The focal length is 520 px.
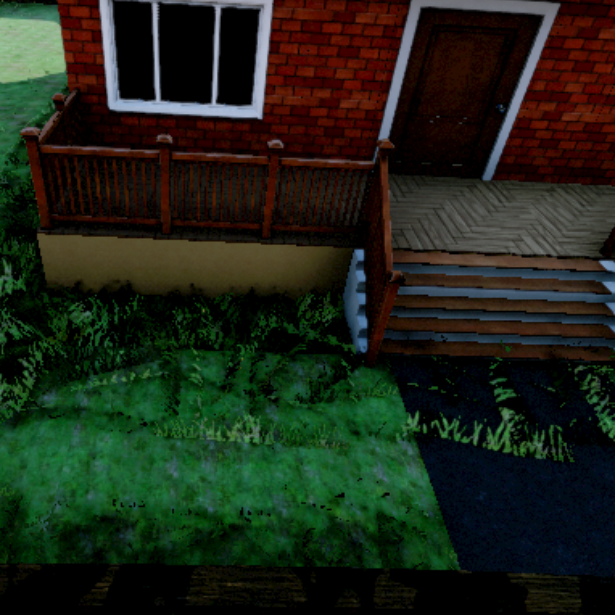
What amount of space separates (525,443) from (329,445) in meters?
1.81

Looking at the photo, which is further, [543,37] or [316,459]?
[543,37]

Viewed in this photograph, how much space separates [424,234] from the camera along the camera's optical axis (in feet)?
20.7

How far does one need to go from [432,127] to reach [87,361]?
544 cm

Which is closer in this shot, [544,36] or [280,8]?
[280,8]

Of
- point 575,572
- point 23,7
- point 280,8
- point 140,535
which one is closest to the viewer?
point 140,535

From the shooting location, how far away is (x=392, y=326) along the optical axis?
5.67m

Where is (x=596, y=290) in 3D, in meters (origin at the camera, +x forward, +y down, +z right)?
(6.22, -0.18, 3.12)

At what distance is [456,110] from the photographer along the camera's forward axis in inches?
284

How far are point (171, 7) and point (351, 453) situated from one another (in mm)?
5335

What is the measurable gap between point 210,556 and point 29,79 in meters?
12.3

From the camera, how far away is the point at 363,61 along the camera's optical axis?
6572 millimetres

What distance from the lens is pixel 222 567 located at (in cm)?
133

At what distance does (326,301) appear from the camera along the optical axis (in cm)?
608

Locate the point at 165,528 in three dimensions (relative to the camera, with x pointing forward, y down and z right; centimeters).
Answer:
(378, 167, -108)

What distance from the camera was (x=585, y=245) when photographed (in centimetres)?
662

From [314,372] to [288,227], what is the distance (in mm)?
1610

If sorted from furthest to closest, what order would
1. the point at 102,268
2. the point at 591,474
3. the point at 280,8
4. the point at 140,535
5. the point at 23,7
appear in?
the point at 23,7 > the point at 280,8 > the point at 102,268 > the point at 591,474 > the point at 140,535

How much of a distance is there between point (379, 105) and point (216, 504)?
5.38m

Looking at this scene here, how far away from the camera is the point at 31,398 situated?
4470mm

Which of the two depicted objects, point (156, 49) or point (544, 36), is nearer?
point (156, 49)

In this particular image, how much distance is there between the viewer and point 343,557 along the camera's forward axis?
3.89 metres

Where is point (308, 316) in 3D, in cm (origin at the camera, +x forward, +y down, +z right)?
(597, 11, -2)
